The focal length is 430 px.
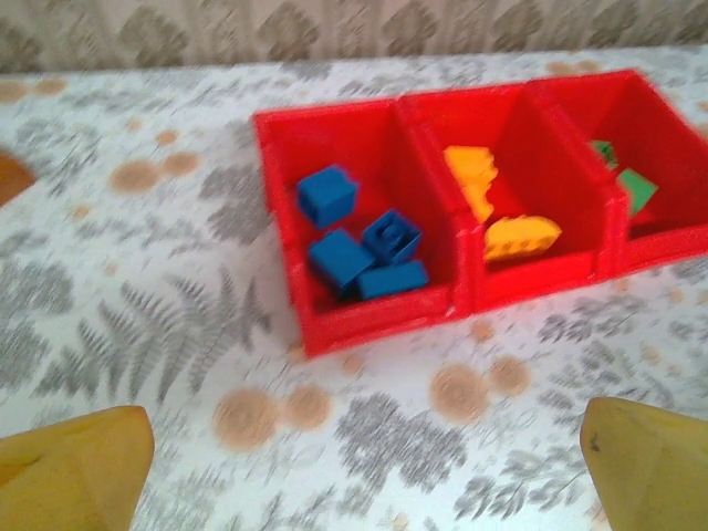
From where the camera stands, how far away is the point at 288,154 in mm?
353

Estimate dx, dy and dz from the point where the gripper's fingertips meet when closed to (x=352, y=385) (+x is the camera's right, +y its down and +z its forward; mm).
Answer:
(-6, 49, 207)

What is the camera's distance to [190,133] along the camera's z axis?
1.362ft

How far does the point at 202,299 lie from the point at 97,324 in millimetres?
74

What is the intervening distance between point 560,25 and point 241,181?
17.85 inches

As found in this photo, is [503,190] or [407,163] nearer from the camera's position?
[407,163]

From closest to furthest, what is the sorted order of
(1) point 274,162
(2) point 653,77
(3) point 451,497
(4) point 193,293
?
1. (3) point 451,497
2. (1) point 274,162
3. (4) point 193,293
4. (2) point 653,77

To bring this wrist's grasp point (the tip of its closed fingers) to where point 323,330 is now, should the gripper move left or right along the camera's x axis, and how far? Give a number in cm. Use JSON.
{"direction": "left", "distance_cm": 2.4}

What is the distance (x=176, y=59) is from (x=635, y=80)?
0.467 meters

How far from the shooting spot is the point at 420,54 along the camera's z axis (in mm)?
533

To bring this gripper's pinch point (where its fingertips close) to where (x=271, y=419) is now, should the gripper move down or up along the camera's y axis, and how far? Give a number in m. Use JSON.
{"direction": "down", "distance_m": 0.067}

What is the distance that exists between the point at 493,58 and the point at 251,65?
293mm

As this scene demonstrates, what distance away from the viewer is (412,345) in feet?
1.053

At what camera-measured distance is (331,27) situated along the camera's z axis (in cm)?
47.8

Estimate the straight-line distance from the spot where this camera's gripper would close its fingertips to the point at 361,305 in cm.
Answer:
19.0

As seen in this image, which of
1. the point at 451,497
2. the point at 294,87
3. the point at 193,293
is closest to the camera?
the point at 451,497

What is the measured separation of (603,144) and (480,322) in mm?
231

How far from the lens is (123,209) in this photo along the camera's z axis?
1.187 ft

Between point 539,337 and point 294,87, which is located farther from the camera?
point 294,87

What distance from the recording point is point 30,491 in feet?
0.207

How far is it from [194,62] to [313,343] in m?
0.375

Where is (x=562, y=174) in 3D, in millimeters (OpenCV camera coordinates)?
(165, -74, 346)

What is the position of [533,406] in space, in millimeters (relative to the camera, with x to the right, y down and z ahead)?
(125, 100, 304)

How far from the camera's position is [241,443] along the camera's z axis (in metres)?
0.275

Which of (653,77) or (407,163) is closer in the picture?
(407,163)

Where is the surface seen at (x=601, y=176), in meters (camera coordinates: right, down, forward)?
(0.182, -0.067, 0.320)

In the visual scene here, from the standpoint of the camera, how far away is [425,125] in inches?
13.10
